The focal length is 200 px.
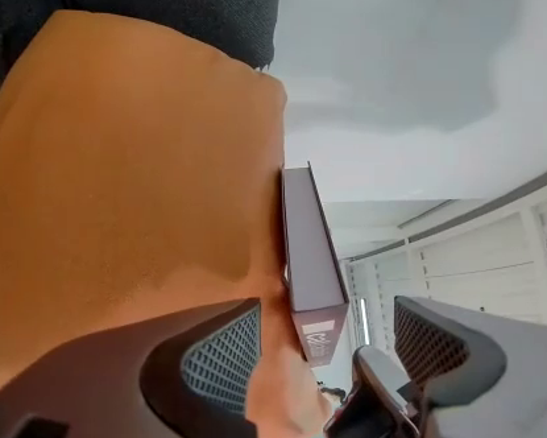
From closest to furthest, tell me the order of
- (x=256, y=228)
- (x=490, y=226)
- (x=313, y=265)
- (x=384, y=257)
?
(x=313, y=265), (x=256, y=228), (x=490, y=226), (x=384, y=257)

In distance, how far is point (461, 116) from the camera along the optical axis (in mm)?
417

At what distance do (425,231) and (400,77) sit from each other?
284.6 cm

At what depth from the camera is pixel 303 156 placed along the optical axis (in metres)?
0.72

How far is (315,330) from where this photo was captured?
0.414 ft

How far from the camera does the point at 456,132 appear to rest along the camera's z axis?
1.615 feet

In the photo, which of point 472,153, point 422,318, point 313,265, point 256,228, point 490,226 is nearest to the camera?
point 422,318

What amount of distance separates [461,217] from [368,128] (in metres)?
2.22

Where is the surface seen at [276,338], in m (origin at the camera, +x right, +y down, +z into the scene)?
(-0.002, 0.089, 0.141)

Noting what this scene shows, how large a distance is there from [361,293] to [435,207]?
3.50 m

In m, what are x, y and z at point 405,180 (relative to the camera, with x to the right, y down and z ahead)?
(0.689, -0.205, 0.882)

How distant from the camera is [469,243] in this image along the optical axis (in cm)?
166.7

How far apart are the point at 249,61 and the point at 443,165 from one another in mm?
975

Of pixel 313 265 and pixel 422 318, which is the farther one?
pixel 313 265

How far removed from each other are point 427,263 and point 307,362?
3.33 m

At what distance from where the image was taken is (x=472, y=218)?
1.49m

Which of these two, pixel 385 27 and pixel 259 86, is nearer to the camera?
pixel 259 86

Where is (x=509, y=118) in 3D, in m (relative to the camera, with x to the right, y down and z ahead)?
(0.846, -0.379, 0.343)

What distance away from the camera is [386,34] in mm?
265

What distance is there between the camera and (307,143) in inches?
25.34

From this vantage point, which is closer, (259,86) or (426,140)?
(259,86)

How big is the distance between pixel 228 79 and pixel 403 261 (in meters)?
3.95

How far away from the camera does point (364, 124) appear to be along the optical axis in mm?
535
